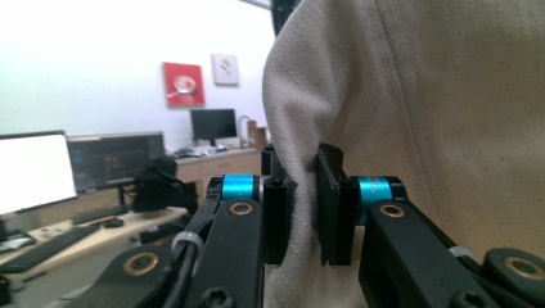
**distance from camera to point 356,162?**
13.1 centimetres

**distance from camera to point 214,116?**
348.8 centimetres

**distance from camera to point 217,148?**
338.1 centimetres

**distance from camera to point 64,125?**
257.5 centimetres

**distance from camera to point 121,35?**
291.7 centimetres

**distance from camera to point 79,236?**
128.9 centimetres

